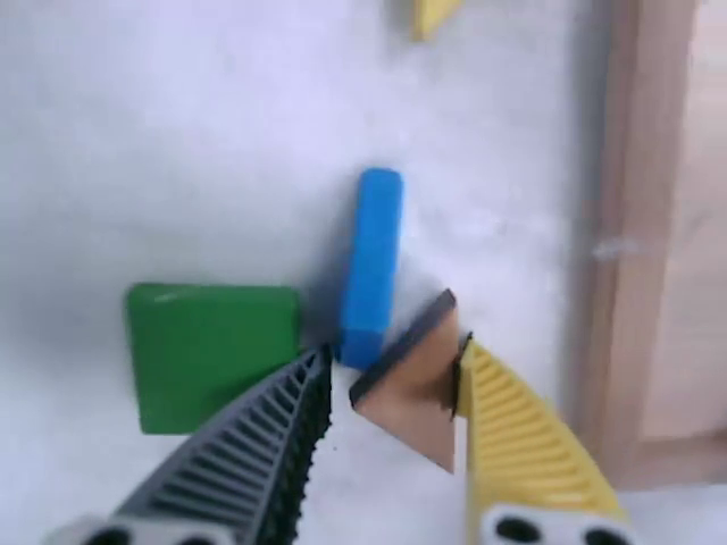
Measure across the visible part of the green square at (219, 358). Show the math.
Physical size: about 3.4 cm
Endpoints: (133, 358), (291, 358)
Apparent size = 291 - 133 = 158 px
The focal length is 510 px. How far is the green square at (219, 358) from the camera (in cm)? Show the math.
Distance from the camera = focal length * physical size / apparent size = 510 * 3.4 / 158 = 11.0 cm
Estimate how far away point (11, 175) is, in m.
0.104
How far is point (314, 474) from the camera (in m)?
0.135
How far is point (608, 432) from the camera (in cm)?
13.0
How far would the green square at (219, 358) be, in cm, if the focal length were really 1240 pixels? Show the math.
Distance from the camera = focal length * physical size / apparent size = 1240 * 3.4 / 158 = 26.7 cm
